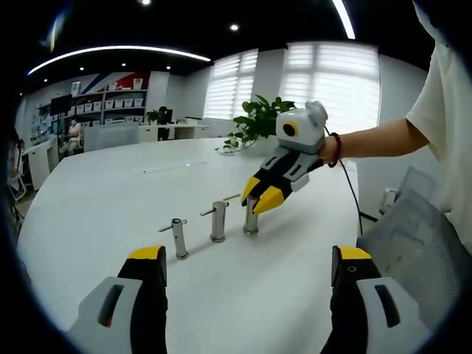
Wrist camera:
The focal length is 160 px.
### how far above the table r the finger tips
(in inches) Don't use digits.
Three inches

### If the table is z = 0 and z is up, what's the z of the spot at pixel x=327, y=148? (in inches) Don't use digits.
Six inches

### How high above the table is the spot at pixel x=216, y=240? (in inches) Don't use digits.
Zero inches

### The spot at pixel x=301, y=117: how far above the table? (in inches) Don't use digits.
Eight inches

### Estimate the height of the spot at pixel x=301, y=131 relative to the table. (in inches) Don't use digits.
Seven inches

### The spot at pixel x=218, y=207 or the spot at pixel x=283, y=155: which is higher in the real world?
The spot at pixel x=283, y=155

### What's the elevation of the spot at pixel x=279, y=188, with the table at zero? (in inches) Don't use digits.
Four inches

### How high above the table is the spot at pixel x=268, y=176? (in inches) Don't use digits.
Four inches

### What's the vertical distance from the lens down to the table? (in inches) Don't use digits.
Seven inches

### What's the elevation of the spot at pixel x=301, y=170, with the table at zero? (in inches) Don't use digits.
Five inches

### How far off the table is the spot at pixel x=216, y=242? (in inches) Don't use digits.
Zero inches

